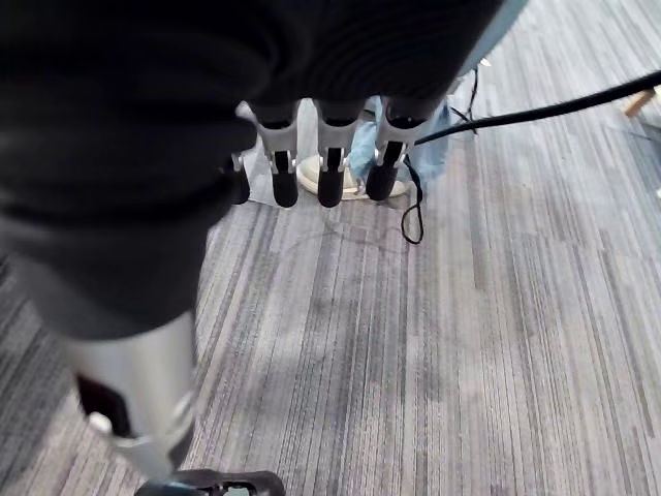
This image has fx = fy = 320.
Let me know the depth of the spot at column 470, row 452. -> 51.3 cm
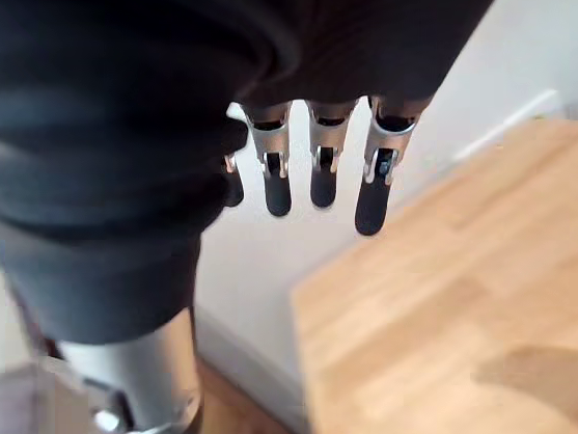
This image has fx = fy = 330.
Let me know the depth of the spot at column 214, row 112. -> 6.3 cm
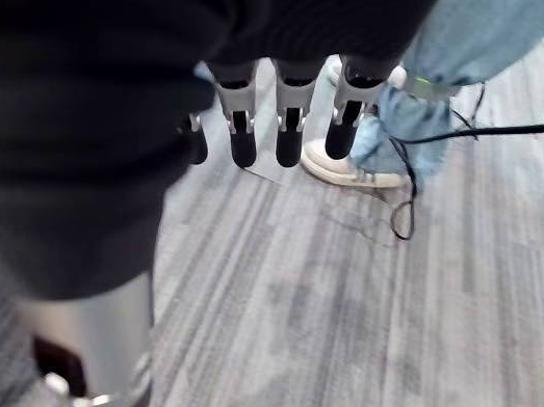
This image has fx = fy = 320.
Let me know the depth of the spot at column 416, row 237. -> 72.7 cm
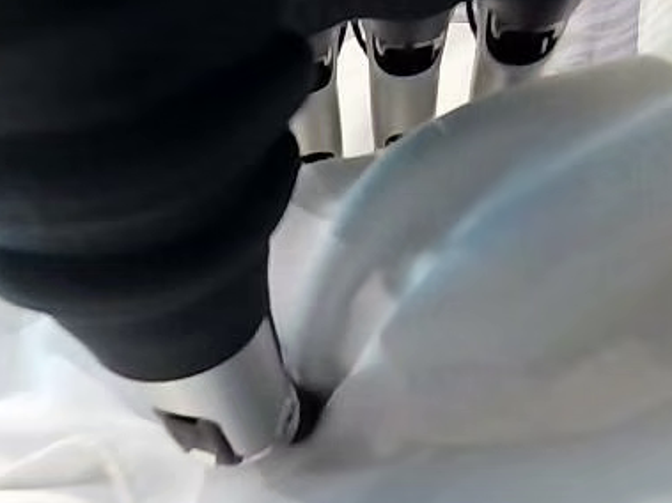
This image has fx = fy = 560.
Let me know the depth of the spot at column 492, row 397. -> 10.3 cm
